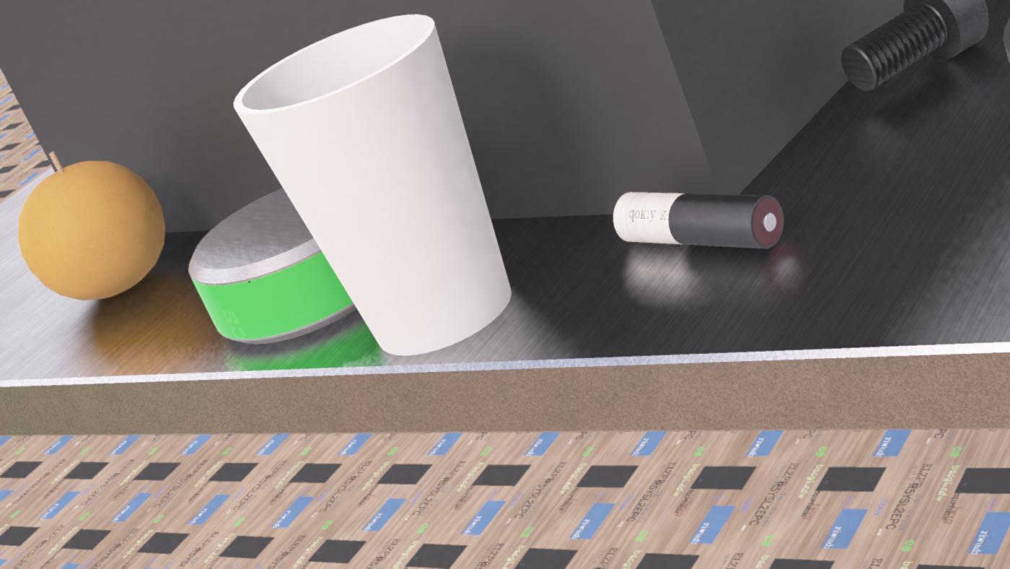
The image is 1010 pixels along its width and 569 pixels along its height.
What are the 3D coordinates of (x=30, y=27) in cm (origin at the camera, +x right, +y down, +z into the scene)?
(-22.8, -12.4, 83.4)

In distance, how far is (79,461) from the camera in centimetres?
260.2

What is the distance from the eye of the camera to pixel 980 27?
2.223 ft

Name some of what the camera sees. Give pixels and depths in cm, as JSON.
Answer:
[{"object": "battery", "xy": [699, 219], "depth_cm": 60.7}]

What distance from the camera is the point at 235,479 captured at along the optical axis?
7.741 ft

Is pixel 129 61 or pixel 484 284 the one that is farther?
pixel 129 61

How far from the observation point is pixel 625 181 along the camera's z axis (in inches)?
26.10

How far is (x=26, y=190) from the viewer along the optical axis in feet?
3.386

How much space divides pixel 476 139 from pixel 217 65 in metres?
0.141

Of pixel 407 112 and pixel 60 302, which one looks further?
pixel 60 302

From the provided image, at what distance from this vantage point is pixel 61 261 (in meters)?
0.775

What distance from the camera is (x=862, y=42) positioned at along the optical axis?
671 mm

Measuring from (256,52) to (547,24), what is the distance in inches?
6.37

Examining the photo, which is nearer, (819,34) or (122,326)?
(819,34)

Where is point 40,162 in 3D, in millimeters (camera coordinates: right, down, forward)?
(-1146, -300, 4280)

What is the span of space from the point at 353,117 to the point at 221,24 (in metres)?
0.195

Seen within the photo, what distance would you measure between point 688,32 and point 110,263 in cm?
29.9

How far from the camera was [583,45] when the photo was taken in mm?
637
